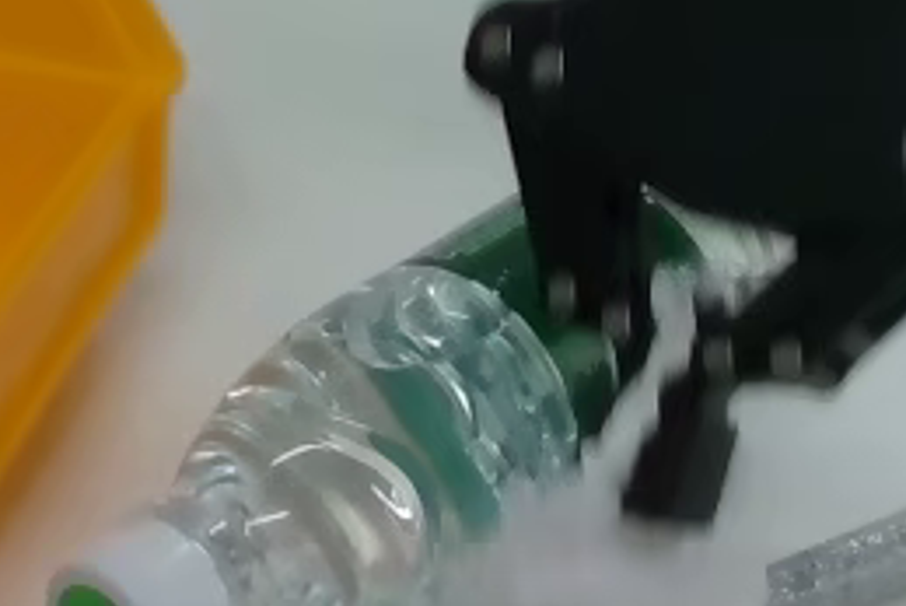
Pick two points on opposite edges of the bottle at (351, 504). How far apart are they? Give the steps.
Physical span ≈ 5.0 cm
Endpoints: (238, 382), (429, 587)
Span in pixels = √((429 - 238)² + (587 - 382)²) = 280 px
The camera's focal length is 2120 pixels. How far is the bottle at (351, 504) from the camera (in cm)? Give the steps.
Distance from the camera = focal length · physical span / span in pixels = 2120 · 5.0 / 280 = 37.9 cm
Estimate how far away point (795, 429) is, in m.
0.48
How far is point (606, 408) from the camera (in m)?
0.41
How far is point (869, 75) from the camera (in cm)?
31.9
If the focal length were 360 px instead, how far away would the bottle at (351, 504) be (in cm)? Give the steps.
Distance from the camera = focal length · physical span / span in pixels = 360 · 5.0 / 280 = 6.4 cm
